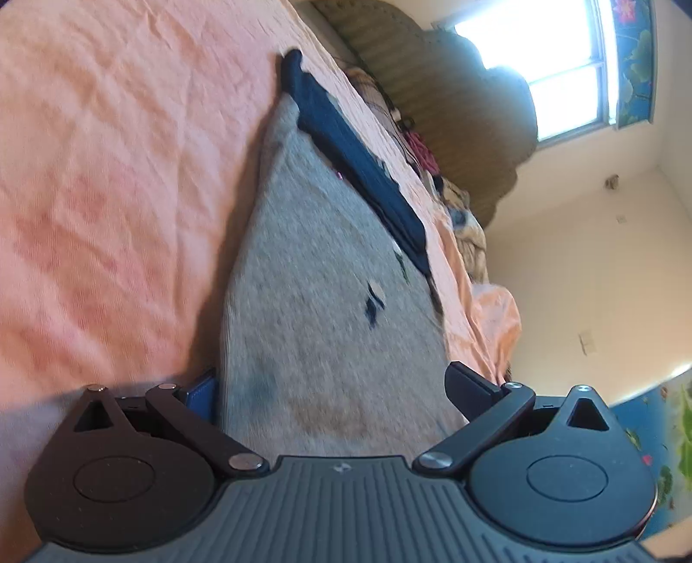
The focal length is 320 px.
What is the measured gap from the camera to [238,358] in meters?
0.145

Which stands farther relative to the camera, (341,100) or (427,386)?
(341,100)

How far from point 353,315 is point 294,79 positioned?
0.272m

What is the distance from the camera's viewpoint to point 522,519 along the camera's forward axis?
3.9 centimetres

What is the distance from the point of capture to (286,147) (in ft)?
0.857

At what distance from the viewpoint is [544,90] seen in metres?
1.342

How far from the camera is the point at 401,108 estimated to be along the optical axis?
4.710 feet

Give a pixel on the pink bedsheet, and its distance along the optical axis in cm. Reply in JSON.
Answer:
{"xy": [107, 194], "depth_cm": 10.7}

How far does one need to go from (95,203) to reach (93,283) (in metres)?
0.035

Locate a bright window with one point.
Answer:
[557, 64]

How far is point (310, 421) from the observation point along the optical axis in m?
0.177

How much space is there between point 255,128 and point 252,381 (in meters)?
0.194

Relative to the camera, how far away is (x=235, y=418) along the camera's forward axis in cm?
12.7

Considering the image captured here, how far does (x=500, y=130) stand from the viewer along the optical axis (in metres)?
1.552

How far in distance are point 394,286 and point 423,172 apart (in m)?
1.238

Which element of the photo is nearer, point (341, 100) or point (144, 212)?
point (144, 212)

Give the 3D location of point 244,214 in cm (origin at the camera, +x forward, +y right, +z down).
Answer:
(19.0, -6.1, -4.7)

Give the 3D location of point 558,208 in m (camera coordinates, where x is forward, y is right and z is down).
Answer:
(2.148, 1.754, -0.664)

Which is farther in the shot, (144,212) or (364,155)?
(364,155)

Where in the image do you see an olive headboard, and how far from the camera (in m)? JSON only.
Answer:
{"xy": [454, 108], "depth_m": 1.436}
